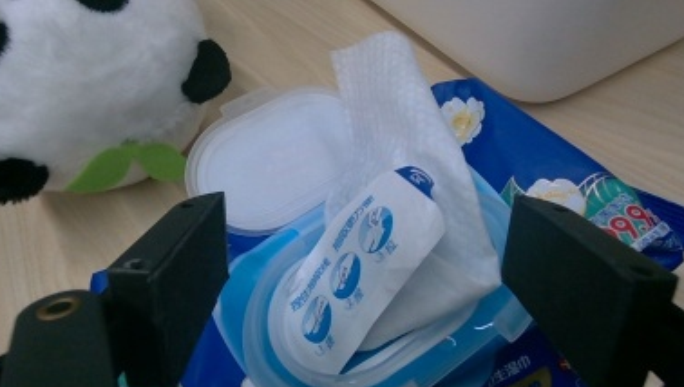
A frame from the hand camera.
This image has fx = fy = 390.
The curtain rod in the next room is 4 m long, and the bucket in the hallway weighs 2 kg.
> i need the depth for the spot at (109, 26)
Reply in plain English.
In this image, the depth of the spot at (109, 26) is roughly 171 millimeters.
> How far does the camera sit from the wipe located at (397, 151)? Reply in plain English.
Measured from the camera, the wipe located at (397, 151) is 136 millimeters away.
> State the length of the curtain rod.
The curtain rod is 4 m long.
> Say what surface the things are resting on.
A light wood-grain surface
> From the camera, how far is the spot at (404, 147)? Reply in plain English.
The photo places the spot at (404, 147) at a depth of 135 millimeters.
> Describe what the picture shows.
A dark two-jawed gripper is over an open blue pack of wet wipes with a white wipe sticking out, next to a panda plush toy on a light wooden surface.
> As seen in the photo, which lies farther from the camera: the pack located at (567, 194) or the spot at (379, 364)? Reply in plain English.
Out of the pack located at (567, 194) and the spot at (379, 364), the one further from the camera is the pack located at (567, 194).
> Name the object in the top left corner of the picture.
A panda plush toy
